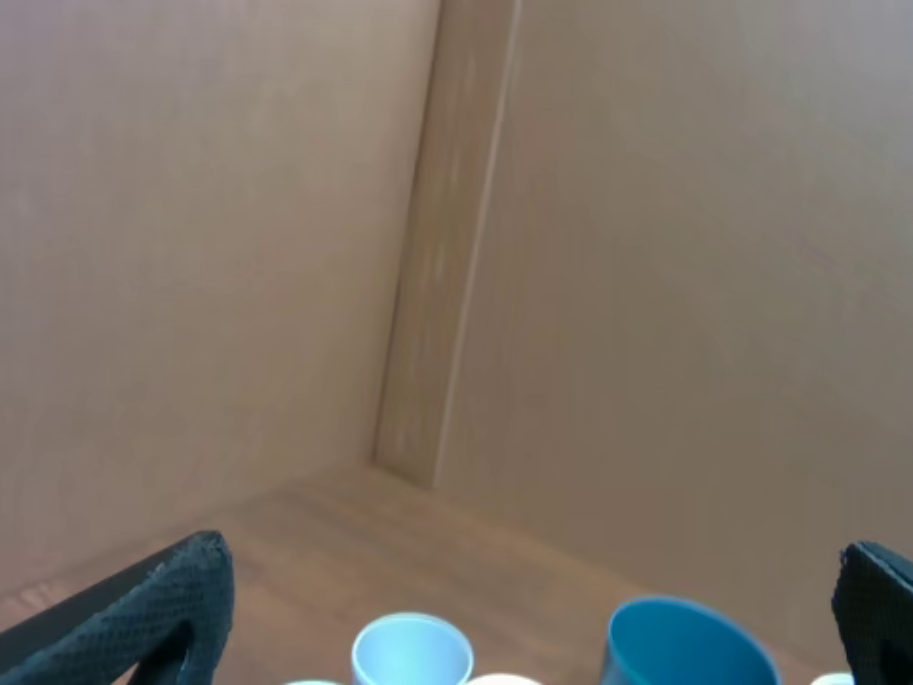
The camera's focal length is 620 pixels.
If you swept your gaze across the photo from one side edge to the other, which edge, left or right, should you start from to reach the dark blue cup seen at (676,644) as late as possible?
left
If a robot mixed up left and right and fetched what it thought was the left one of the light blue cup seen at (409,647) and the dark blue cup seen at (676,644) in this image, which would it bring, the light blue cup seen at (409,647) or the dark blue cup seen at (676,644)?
the dark blue cup
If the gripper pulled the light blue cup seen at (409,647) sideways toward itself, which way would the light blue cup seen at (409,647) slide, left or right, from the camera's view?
right
